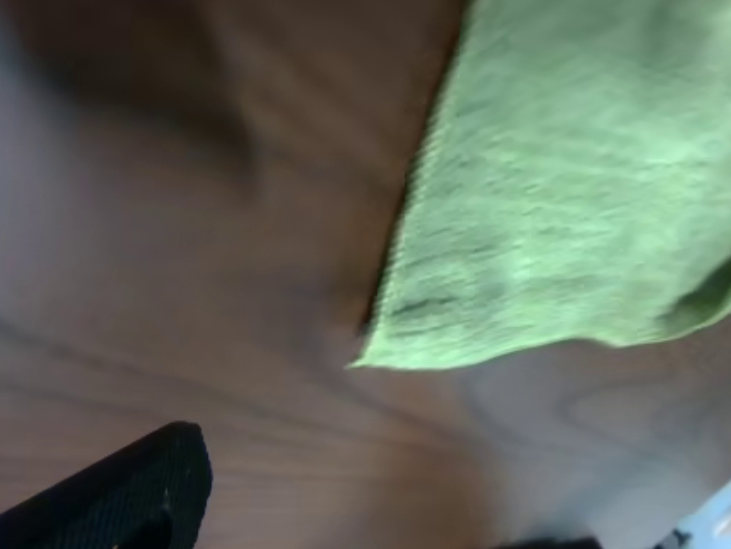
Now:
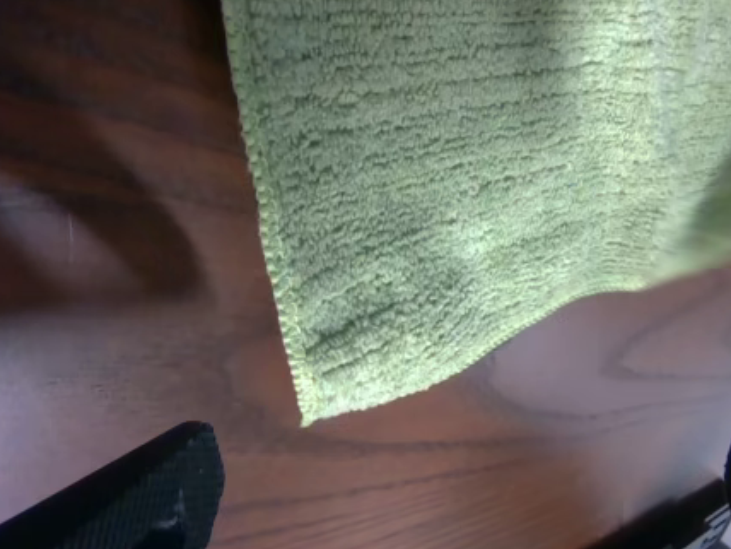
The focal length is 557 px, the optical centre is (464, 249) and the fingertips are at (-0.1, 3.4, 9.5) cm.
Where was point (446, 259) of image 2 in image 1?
[503, 274]
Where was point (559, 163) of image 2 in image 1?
[606, 229]
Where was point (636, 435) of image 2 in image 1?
[550, 472]
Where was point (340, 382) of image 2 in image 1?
[403, 343]
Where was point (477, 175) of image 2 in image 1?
[549, 219]
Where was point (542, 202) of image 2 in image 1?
[582, 254]
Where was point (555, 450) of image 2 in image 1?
[489, 460]
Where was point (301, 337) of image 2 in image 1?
[395, 301]
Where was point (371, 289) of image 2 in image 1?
[448, 281]
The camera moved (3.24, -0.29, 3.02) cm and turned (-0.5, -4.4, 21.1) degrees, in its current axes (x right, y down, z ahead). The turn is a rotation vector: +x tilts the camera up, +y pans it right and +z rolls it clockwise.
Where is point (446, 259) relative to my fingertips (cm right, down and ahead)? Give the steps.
In image 1: (503, 274)
Lens distortion: small
Without the rotation = (503, 274) rotated by (0.5, 4.4, -21.1) degrees = (551, 246)
Parallax in x = 551 - 446 = 105 px
Pixels from centre = 551 - 464 = 87 px
Depth = (focal length * move right - pixels from centre * move ahead) / parallax = (557 * 3.24 - 87 * 3.02) / 105 = (1804.68 - 262.74) / 105 = 1541.94 / 105 = 14.7 cm
Right of the camera = (x - centre x) * depth / focal length = (446 - 464) * 14.7 / 557 = -0.5 cm
Down from the camera = (y - centre y) * depth / focal length = (259 - 249) * 14.7 / 557 = 0.3 cm
Offset = (right, down, depth) - fingertips = (-0.5, 0.3, 14.7) - (-0.1, 3.4, 9.5) = (-0.4, -3.1, 5.2) cm
Between the fingers? no
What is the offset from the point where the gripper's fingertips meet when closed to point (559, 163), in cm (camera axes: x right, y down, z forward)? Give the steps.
In image 1: (606, 229)
Lens distortion: small
Without the rotation = (606, 229) rotated by (0.5, 4.4, -21.1) degrees = (634, 165)
Parallax in x = 634 - 559 = 75 px
Pixels from centre = 634 - 464 = 170 px
Depth = (focal length * move right - pixels from centre * move ahead) / parallax = (557 * 3.24 - 170 * 3.02) / 75 = (1804.68 - 513.4) / 75 = 1291.28 / 75 = 17.2 cm
Right of the camera = (x - centre x) * depth / focal length = (559 - 464) * 17.2 / 557 = 2.9 cm
Down from the camera = (y - centre y) * depth / focal length = (163 - 249) * 17.2 / 557 = -2.7 cm
Offset = (right, down, depth) - fingertips = (2.9, -2.7, 17.2) - (-0.1, 3.4, 9.5) = (3.0, -6.1, 7.7) cm
Between the fingers? no
